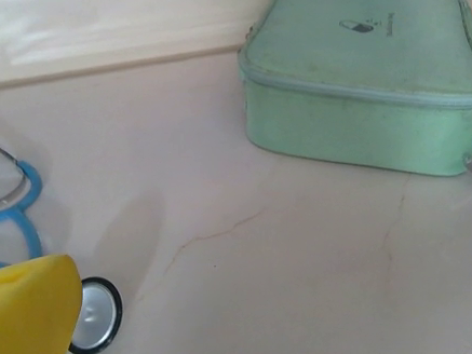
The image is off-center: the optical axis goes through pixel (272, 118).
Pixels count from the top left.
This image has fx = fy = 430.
Q: Work out the vector from the gripper's fingertips to the blue stethoscope, giving x, y, z in mm along the camera axes x right, y up, z forward.
A: (-111, -94, 170)
